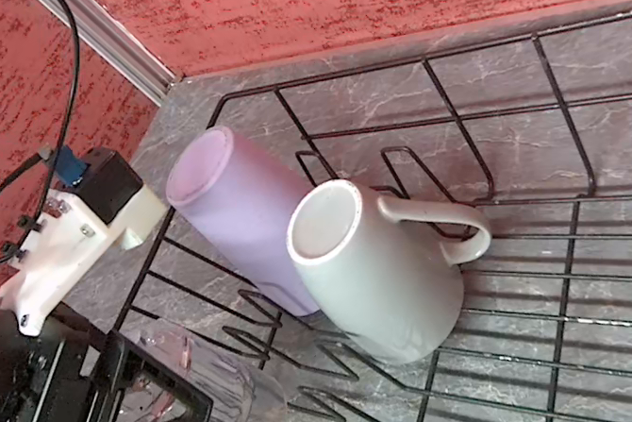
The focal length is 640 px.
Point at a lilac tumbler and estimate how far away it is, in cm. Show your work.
Pixel: (233, 191)
Endpoints: (226, 261), (295, 174)
Apparent size = √((295 − 226)² + (261 − 174)²) = 111 px
Physical size ≈ 7.1 cm
Distance from the camera = focal length × physical size ÷ apparent size = 640 × 7.1 ÷ 111 = 40.9 cm
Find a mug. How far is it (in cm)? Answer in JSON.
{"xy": [378, 269], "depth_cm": 35.8}
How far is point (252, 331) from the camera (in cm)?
53.2
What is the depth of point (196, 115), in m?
0.795
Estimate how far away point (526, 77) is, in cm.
52.5
